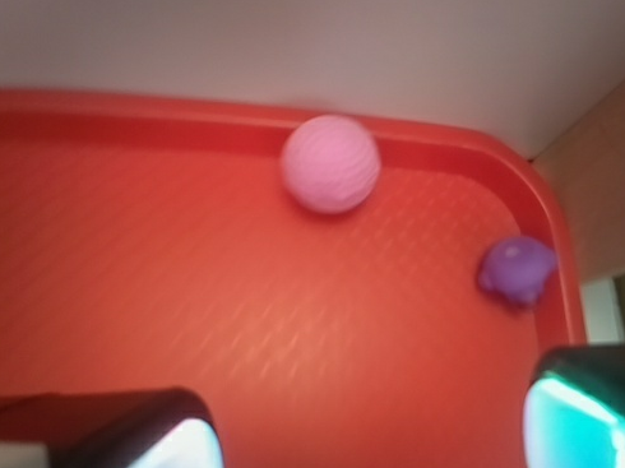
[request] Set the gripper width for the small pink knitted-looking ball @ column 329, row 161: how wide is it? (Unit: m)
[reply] The small pink knitted-looking ball @ column 329, row 161: about 0.040 m.
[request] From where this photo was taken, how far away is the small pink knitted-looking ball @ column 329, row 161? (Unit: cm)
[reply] 16.5 cm or so.
